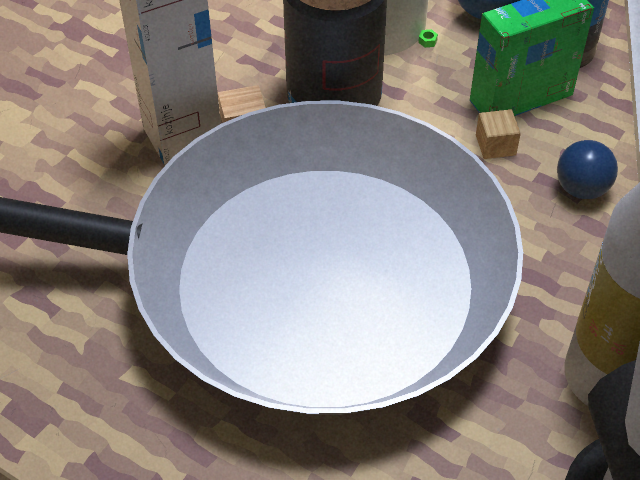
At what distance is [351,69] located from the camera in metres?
0.747

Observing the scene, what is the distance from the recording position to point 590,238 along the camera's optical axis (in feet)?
2.395

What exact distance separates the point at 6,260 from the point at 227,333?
0.159 m

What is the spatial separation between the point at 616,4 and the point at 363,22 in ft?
0.863

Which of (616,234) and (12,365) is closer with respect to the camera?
(616,234)

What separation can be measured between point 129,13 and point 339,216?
188 mm

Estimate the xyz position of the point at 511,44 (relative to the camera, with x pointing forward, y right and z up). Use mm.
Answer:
(737, 128, 130)

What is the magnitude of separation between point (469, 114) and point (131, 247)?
276mm

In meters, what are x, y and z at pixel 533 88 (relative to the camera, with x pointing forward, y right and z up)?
(0.784, 0.152, 0.108)

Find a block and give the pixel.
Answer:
[497,134]

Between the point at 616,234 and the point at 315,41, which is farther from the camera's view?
the point at 315,41

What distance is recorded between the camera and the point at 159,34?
68.3 cm

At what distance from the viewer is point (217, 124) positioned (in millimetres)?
766

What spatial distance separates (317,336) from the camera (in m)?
0.679

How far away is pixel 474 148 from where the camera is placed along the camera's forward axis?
2.560ft

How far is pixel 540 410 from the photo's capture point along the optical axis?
0.651m

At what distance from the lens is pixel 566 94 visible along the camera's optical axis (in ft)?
2.649

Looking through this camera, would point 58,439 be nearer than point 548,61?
Yes

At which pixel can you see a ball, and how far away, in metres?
(587, 169), 0.721 metres
